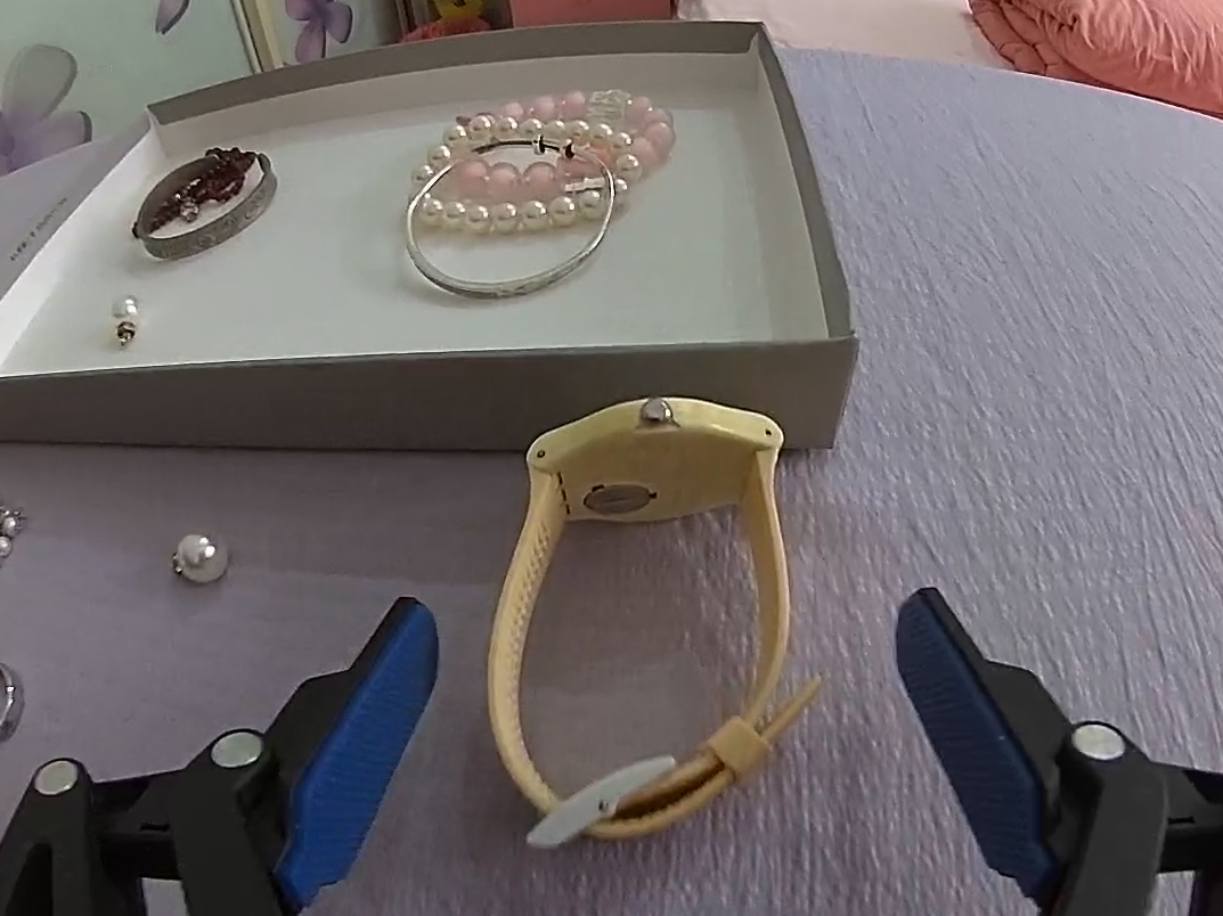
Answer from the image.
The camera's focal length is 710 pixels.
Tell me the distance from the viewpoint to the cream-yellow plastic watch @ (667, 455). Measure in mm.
Approximately 125 mm.
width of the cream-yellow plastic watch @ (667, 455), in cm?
Approximately 5.0 cm.
